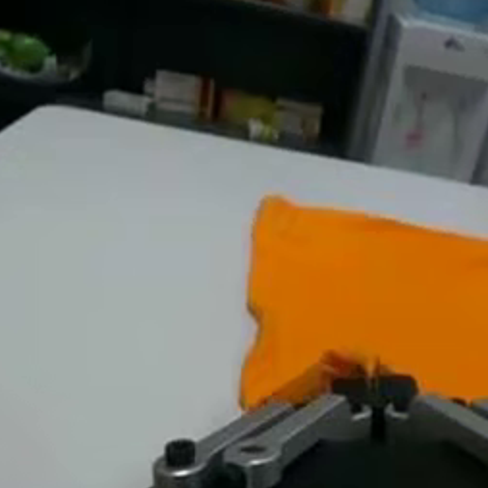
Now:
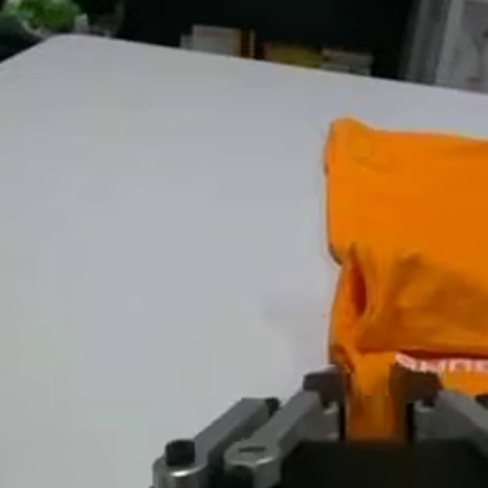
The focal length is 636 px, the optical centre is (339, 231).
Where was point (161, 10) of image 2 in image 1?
[127, 55]
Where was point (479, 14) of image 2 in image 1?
[418, 79]
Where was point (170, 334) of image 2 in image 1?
[134, 363]
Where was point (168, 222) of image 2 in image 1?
[134, 281]
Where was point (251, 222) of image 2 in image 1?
[195, 282]
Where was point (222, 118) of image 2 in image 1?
[178, 192]
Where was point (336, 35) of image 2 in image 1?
[290, 87]
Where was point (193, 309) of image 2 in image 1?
[150, 346]
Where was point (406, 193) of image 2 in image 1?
[313, 261]
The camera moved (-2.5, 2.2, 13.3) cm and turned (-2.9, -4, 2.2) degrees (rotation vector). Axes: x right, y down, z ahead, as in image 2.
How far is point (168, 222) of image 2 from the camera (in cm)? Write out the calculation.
Same point in image 1: (134, 281)
Lens distortion: small
Without the rotation = (134, 281) rotated by (2.9, 4, -2.2) degrees = (184, 255)
Shift in y = 255 - 222 = 33 px
Pixels from centre = 255 - 231 = 24 px
Depth = (focal length · move down - pixels from centre · move ahead) / shift = (636 · 2.2 - 24 · 13.3) / 33 = (1399.2 - 319.2) / 33 = 1080 / 33 = 32.7 cm
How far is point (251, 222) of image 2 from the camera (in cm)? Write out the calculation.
Same point in image 1: (195, 282)
Lens distortion: small
Without the rotation = (195, 282) rotated by (2.9, 4, -2.2) degrees = (243, 254)
Shift in y = 254 - 222 = 32 px
Pixels from centre = 254 - 231 = 23 px
Depth = (focal length · move down - pixels from centre · move ahead) / shift = (636 · 2.2 - 23 · 13.3) / 32 = (1399.2 - 305.9) / 32 = 1093.3 / 32 = 34.2 cm
